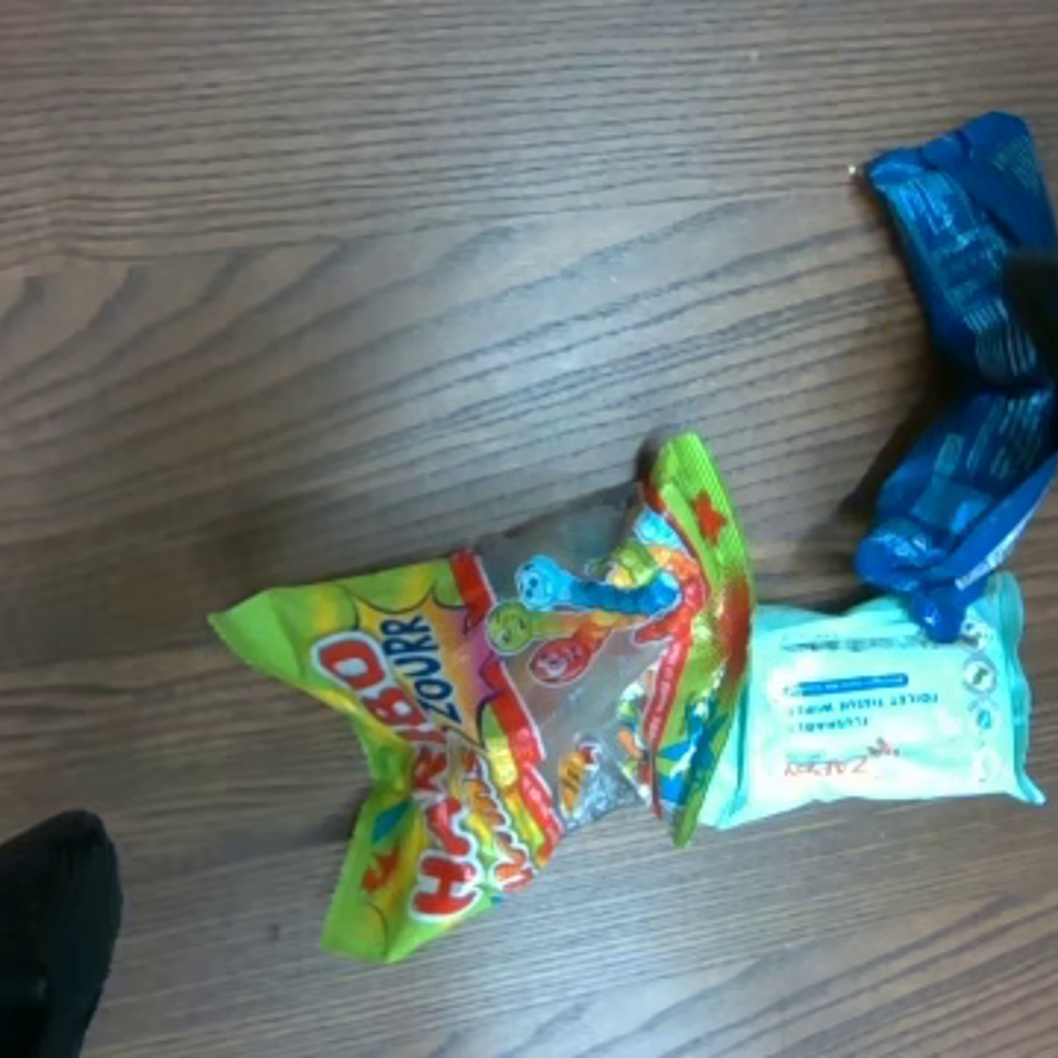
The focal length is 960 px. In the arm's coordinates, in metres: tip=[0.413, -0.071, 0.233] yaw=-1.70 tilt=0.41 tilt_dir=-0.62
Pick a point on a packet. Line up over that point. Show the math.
Packet: pixel (886, 709)
Spot straight below the gripper: (471, 574)
Error right in the picture ≈ 0.144 m
Error up in the picture ≈ -0.052 m
Picture right, in the arm's axes = (cos(yaw), sin(yaw)) = (cos(-1.70), sin(-1.70)) = (-0.129, -0.992)
Picture up, in the arm's axes = (-sin(yaw), cos(yaw)) = (0.992, -0.129)
Move = error right * picture right + error up * picture up = 0.144 * (-0.129, -0.992) + (-0.052) * (0.992, -0.129) = (-0.070, -0.136) m
New position = tip + move = (0.413, -0.071) + (-0.070, -0.136) = (0.343, -0.207) m
Distance to move = sqrt((-0.070)^2 + (-0.136)^2) = 0.153 m
Lined up to begin with (within 0.02 m)? 0.153 >= 0.02, so no
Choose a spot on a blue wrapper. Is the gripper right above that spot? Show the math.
Blue wrapper: pixel (959, 186)
Spot straight below the gripper: (471, 574)
Error right in the picture ≈ 0.162 m
Error up in the picture ≈ 0.127 m
Picture right, in the arm's axes = (cos(yaw), sin(yaw)) = (cos(-1.70), sin(-1.70)) = (-0.129, -0.992)
Picture up, in the arm's axes = (-sin(yaw), cos(yaw)) = (0.992, -0.129)
Move = error right * picture right + error up * picture up = 0.162 * (-0.129, -0.992) + 0.127 * (0.992, -0.129) = (0.105, -0.177) m
New position = tip + move = (0.413, -0.071) + (0.105, -0.177) = (0.518, -0.248) m
Distance to move = sqrt(0.105^2 + (-0.177)^2) = 0.206 m
Lined up (within 0.02 m)? 0.206 >= 0.02, so no
